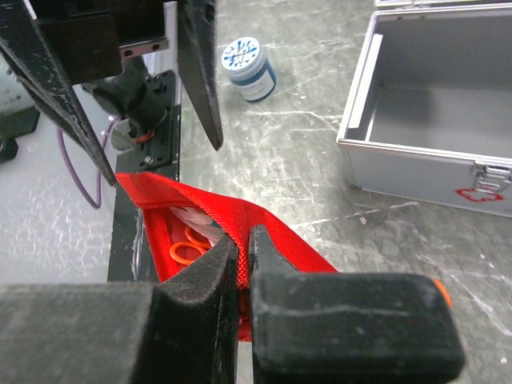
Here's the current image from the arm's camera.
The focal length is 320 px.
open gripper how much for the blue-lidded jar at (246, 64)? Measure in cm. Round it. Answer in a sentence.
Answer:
The estimated width of the blue-lidded jar at (246, 64) is 6 cm.
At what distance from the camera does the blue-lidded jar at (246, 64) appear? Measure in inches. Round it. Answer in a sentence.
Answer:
The blue-lidded jar at (246, 64) appears at a camera distance of 17 in.
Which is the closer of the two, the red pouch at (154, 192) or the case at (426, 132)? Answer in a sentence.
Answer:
Looking at the red pouch at (154, 192) and the case at (426, 132), the camera sits closer to the red pouch.
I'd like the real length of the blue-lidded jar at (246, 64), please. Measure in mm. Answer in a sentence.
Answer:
Lengthwise, the blue-lidded jar at (246, 64) comes in at around 91 mm.
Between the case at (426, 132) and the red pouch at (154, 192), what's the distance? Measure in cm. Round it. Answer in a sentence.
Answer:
A string stretched from the case at (426, 132) to the red pouch at (154, 192) would measure 33 cm.
